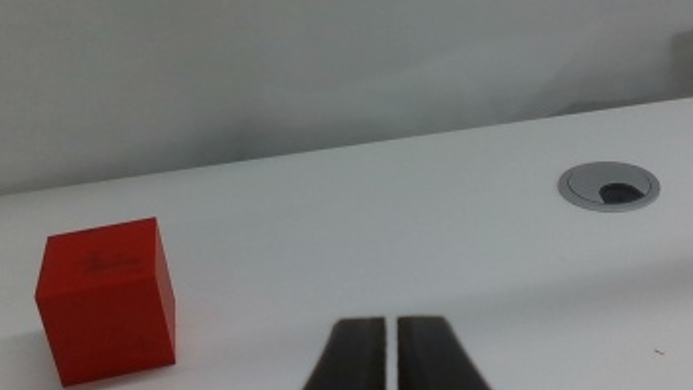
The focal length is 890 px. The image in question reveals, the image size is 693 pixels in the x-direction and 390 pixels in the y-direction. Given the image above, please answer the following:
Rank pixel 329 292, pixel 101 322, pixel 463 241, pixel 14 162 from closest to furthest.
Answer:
pixel 101 322
pixel 329 292
pixel 463 241
pixel 14 162

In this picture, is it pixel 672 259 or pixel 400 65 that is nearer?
pixel 672 259

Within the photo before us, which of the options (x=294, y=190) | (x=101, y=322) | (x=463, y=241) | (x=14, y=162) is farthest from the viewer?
(x=14, y=162)

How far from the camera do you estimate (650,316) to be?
41.3cm

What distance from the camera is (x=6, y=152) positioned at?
573 mm

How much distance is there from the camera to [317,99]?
59.4 cm

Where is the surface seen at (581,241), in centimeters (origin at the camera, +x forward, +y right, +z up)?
(47.0, 12.4, -2.4)

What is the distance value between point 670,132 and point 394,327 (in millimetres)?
268

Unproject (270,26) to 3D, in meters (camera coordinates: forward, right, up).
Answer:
(0.562, -0.048, 0.107)

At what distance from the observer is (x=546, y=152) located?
0.559 m

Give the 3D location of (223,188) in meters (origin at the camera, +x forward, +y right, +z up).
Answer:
(0.547, -0.075, 0.004)

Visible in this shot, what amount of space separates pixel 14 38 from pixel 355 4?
0.687ft

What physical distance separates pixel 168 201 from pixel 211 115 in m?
0.076

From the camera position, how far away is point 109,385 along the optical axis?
1.316 ft

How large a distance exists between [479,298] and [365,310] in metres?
0.056

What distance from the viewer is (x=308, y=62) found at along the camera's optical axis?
0.579 metres

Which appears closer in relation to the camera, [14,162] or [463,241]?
[463,241]

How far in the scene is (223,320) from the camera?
1.430 ft

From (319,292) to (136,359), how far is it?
3.73 inches

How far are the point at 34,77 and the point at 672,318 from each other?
39.1 cm

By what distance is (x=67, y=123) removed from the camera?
1.866 ft

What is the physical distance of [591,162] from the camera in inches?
21.42

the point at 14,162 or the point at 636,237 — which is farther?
the point at 14,162
